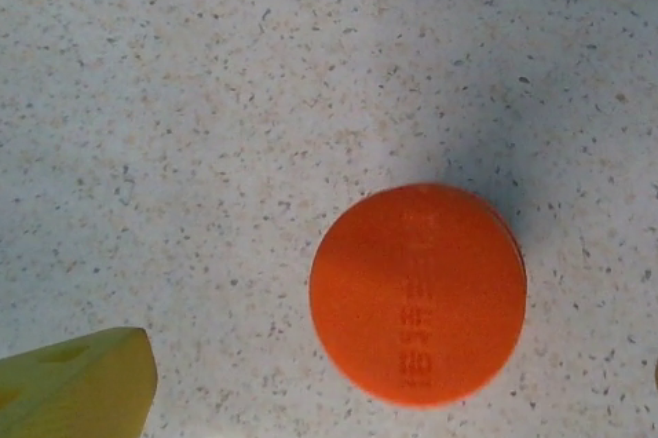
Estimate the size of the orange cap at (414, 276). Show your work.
Actual span ≈ 4.9 cm
Edges: (392, 189), (446, 402)
Span in the image = √((446 − 392)² + (402 − 189)²) = 220 px
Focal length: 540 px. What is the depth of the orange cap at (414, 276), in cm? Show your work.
Depth = focal length × actual span ÷ span in the image = 540 × 4.9 ÷ 220 = 12.0 cm
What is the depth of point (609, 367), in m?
0.21
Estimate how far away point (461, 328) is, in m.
0.12
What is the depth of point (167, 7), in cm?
26.7
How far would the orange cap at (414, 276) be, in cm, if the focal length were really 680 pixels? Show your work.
Depth = focal length × actual span ÷ span in the image = 680 × 4.9 ÷ 220 = 15.1 cm
